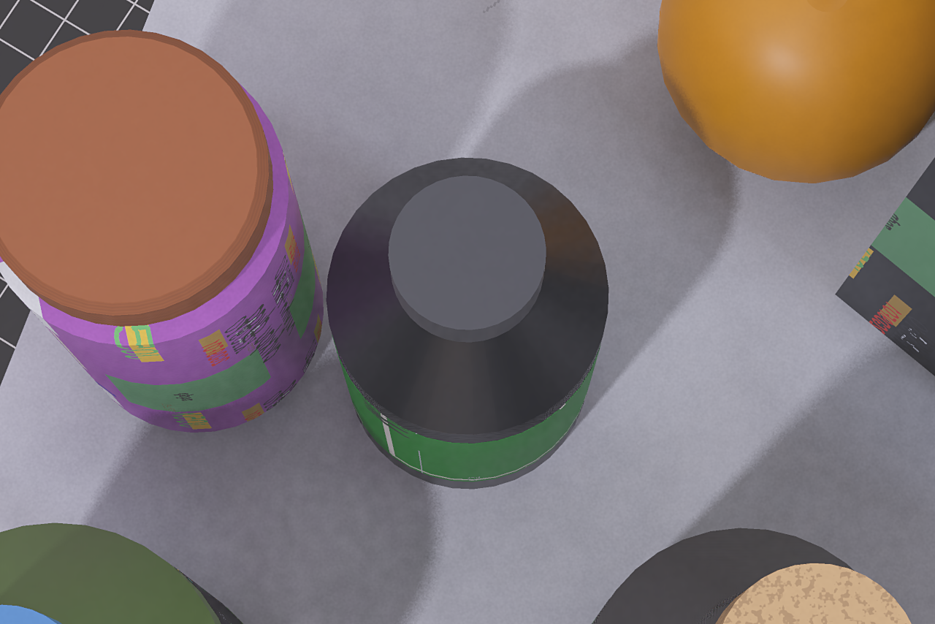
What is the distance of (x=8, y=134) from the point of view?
461mm

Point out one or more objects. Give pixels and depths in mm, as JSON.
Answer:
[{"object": "bottle", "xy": [467, 319], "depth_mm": 465}]

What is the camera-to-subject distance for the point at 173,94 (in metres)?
0.462

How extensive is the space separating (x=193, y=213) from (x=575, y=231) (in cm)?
8.5

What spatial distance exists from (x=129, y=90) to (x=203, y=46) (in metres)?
0.152

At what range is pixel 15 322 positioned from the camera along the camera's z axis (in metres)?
1.367

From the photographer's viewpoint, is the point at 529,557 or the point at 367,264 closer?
the point at 367,264

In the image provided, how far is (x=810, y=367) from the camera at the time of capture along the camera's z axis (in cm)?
59.6

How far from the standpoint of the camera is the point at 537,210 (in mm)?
495

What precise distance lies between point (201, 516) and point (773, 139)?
163mm

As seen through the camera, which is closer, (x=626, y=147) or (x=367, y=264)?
(x=367, y=264)

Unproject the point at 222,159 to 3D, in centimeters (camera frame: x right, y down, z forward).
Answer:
(-4.6, -2.8, 46.0)

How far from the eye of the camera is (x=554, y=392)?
0.500 metres

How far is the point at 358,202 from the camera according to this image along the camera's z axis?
23.80 inches

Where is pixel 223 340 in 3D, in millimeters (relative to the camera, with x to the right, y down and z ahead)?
(-49, 6, 494)

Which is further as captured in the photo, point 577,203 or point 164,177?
point 577,203

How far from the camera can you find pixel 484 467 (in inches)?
21.76
